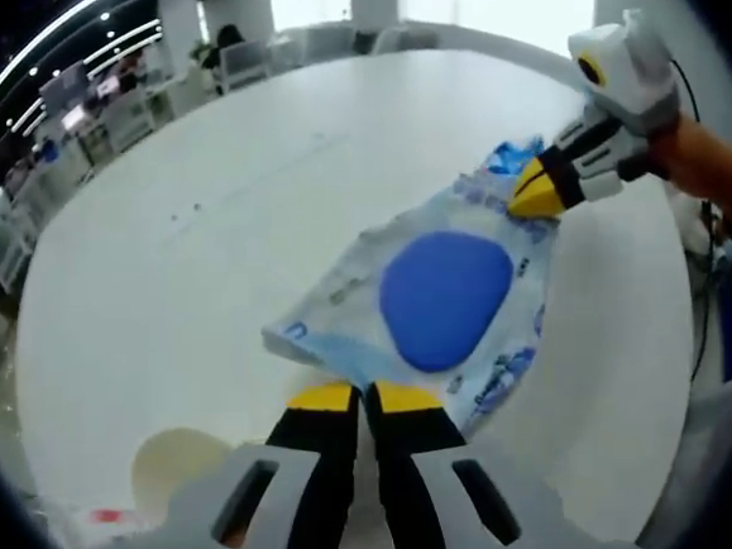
From the lens, the spot at (292, 210) is about 25.2 cm away.
Measured from the camera, the spot at (556, 450) is 11.6 cm away.
Of the two, the spot at (324, 242) and the spot at (453, 77), the one nearest the camera is the spot at (324, 242).
The segment joining the spot at (556, 450) and the spot at (524, 433) has a length of 3.4 cm.
The distance from the camera to the spot at (524, 433) is 12.8 cm.
In this image, the depth of the spot at (376, 268) is roughly 16.6 cm.
